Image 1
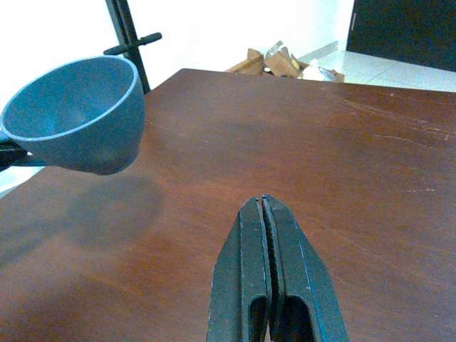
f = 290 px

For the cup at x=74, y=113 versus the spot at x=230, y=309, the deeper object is the cup at x=74, y=113.
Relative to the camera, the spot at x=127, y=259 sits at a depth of 0.25 meters.
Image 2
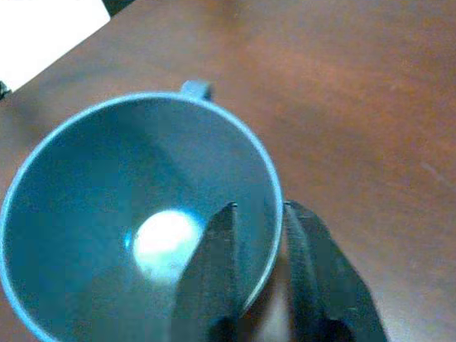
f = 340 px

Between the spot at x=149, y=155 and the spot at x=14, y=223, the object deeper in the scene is the spot at x=149, y=155.
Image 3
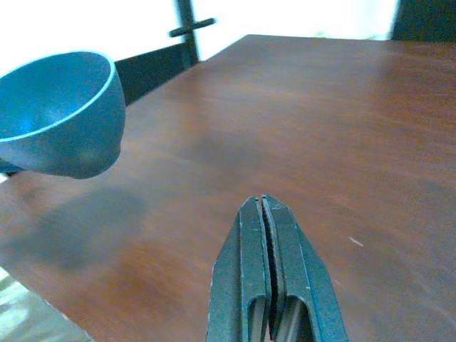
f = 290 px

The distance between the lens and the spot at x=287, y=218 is 0.09 meters.
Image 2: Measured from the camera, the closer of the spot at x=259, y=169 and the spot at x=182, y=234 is the spot at x=259, y=169.
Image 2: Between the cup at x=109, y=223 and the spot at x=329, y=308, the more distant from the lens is the cup at x=109, y=223.
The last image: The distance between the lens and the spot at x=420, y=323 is 0.18 meters.
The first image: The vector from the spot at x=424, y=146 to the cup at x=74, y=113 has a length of 0.35 meters.
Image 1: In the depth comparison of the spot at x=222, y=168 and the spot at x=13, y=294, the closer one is the spot at x=13, y=294.
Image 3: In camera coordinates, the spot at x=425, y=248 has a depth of 0.22 meters.
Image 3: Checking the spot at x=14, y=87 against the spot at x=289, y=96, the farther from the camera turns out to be the spot at x=289, y=96.
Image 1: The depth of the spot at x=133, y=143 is 0.22 meters.
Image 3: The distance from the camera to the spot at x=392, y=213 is 0.24 meters.
